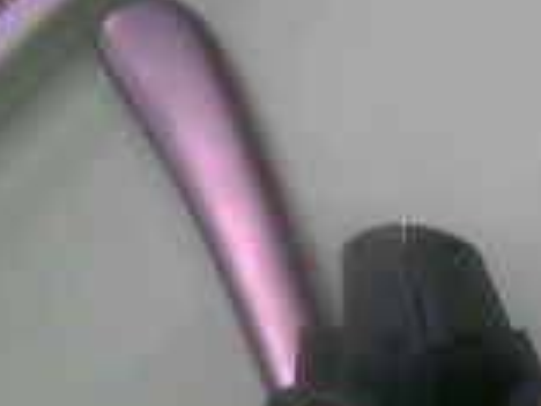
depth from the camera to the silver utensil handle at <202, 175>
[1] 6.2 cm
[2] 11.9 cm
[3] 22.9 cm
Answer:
[2]
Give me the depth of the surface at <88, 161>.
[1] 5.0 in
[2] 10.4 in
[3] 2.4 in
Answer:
[1]
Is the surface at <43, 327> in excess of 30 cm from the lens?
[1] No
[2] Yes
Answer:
[1]
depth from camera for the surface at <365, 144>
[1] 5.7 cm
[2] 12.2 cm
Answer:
[2]
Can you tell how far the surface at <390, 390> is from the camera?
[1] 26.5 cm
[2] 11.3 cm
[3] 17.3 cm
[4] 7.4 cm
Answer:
[4]
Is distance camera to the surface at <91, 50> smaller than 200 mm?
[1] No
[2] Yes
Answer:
[2]
